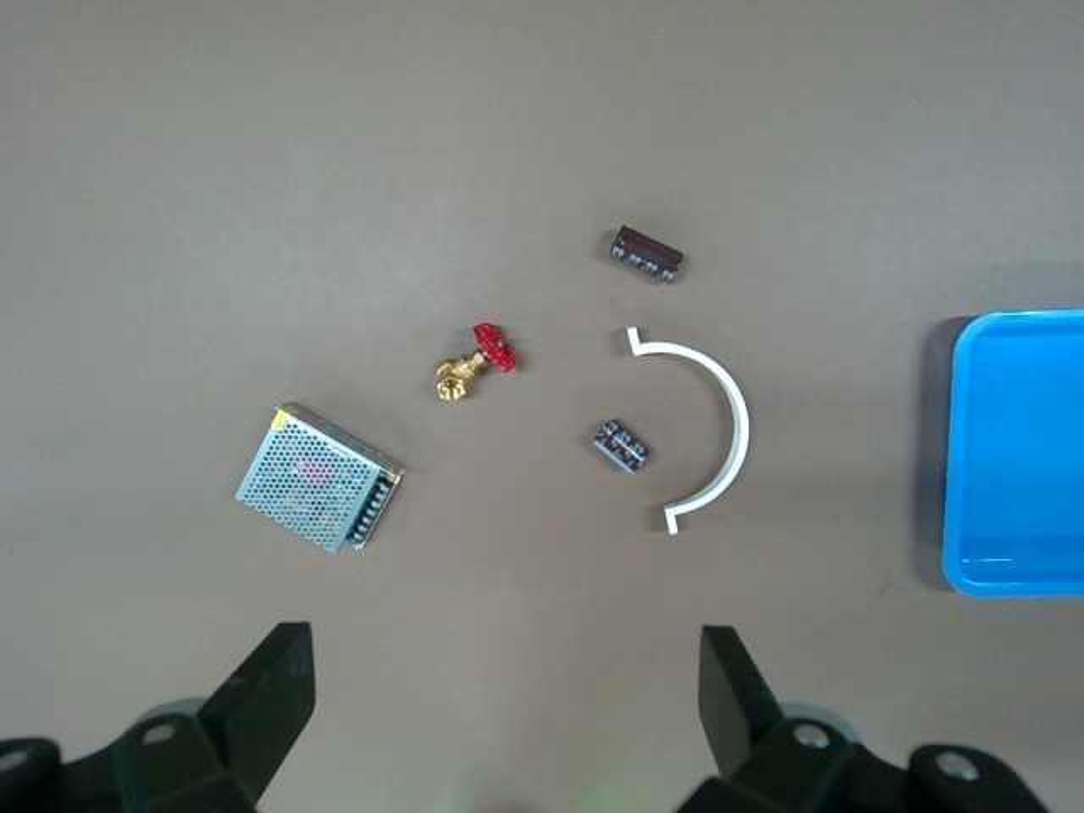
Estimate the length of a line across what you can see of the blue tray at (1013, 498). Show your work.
Real size ≈ 26.2 cm
Opposite edges: (1013, 312), (1013, 595)
Size in the image = 595 − 312 = 283 px
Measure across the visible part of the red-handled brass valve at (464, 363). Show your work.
Real size ≈ 7.3 cm
Opposite edges: (437, 378), (506, 340)
Size in the image = √((506 − 437)² + (378 − 340)²) = 79 px
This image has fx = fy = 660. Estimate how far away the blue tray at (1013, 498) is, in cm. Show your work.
Distance from the camera = focal length × real size ÷ size in the image = 660 × 26.2 ÷ 283 = 61.1 cm
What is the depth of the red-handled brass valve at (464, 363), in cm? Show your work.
Distance from the camera = focal length × real size ÷ size in the image = 660 × 7.3 ÷ 79 = 61.0 cm
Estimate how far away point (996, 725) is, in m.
0.659
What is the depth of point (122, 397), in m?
0.647
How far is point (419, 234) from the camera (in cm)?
61.3
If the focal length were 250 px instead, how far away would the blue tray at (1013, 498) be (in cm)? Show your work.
Distance from the camera = focal length × real size ÷ size in the image = 250 × 26.2 ÷ 283 = 23.1 cm
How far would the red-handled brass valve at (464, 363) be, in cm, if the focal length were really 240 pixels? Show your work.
Distance from the camera = focal length × real size ÷ size in the image = 240 × 7.3 ÷ 79 = 22.2 cm
